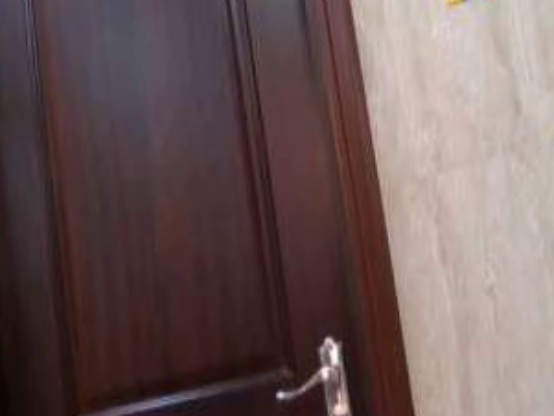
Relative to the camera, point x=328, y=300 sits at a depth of 110 cm.
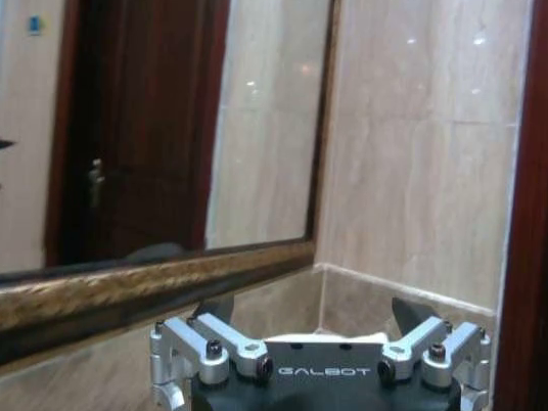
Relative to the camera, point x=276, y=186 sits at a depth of 90 cm.
